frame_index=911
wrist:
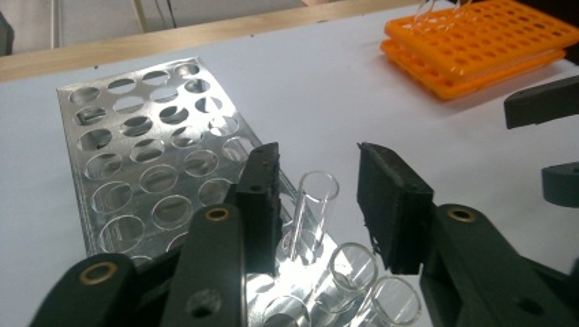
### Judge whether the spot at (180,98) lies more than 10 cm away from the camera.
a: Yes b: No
a

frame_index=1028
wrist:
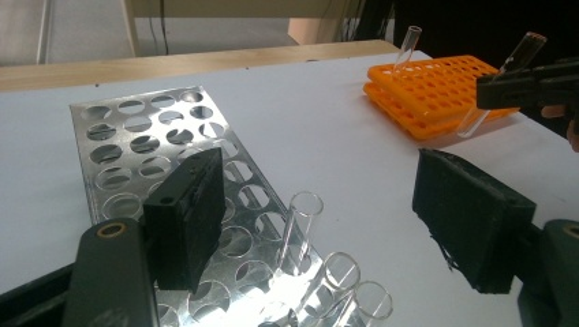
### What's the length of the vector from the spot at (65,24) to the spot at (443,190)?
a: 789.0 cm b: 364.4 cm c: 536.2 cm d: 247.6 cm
d

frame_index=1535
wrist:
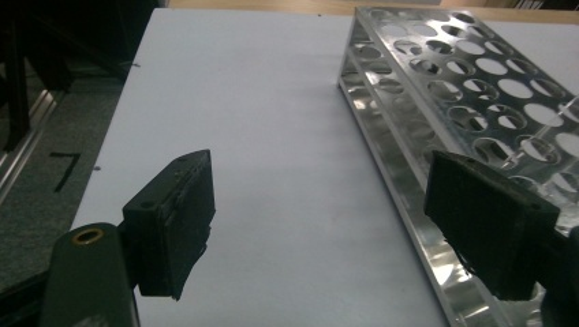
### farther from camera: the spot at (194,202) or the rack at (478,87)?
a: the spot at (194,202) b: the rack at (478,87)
b

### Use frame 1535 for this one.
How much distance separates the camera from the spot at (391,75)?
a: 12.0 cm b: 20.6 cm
b

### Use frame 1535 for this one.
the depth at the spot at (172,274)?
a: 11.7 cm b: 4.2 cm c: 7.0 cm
c

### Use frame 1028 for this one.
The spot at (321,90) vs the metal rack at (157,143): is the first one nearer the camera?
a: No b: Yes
a

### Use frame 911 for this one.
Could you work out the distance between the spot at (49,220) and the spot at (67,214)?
1.1 cm

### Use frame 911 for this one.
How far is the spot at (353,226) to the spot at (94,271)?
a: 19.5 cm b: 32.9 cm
a

